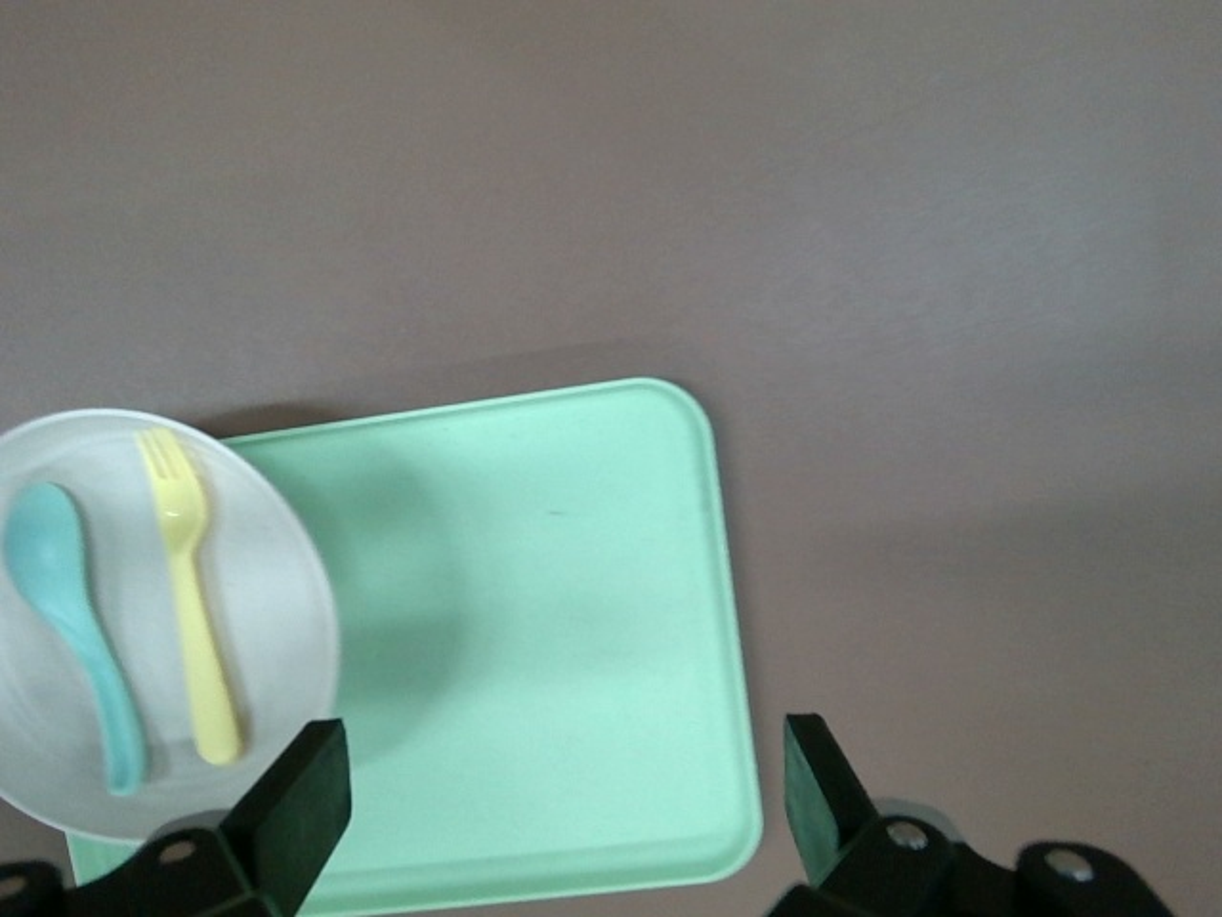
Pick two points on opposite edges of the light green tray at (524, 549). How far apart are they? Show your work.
Real span ≈ 20.9 cm
Opposite edges: (343, 678), (734, 620)
Apparent span = √((734 − 343)² + (678 − 620)²) = 395 px
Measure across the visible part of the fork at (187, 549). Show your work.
Real span ≈ 17.8 cm
Opposite edges: (164, 427), (228, 763)
Apparent span = √((228 − 164)² + (763 − 427)²) = 342 px
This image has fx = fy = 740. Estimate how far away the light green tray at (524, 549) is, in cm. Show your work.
Depth = focal length × real span / apparent span = 740 × 20.9 / 395 = 39.2 cm
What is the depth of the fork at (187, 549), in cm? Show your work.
Depth = focal length × real span / apparent span = 740 × 17.8 / 342 = 38.5 cm
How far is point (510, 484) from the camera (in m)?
0.376
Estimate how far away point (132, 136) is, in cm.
37.2
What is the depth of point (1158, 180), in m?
0.346
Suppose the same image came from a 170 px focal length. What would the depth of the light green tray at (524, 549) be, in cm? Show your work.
Depth = focal length × real span / apparent span = 170 × 20.9 / 395 = 9.0 cm
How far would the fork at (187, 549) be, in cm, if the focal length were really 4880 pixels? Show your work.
Depth = focal length × real span / apparent span = 4880 × 17.8 / 342 = 254.0 cm
